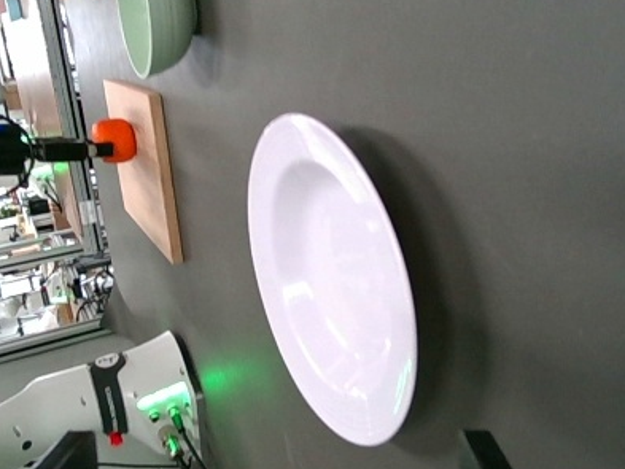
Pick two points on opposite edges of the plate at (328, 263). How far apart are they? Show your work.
Real span ≈ 20.9 cm
Edge pixels: (291, 115), (373, 443)
Apparent span = √((373 - 291)² + (443 - 115)²) = 338 px
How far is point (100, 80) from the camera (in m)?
1.155
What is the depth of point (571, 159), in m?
0.246
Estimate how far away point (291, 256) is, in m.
0.474
